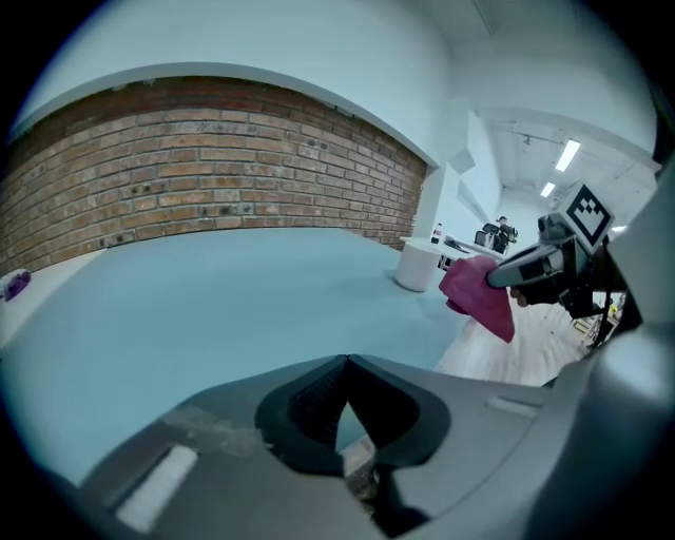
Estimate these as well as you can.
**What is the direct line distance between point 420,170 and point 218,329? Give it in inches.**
Best guess: 63.8 inches.

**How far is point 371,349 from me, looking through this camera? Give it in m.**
Depth: 0.181 metres.

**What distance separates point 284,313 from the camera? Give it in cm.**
About 21.6 centimetres from the camera.

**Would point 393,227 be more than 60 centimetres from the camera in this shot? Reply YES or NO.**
YES

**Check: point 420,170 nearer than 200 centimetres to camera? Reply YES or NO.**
YES

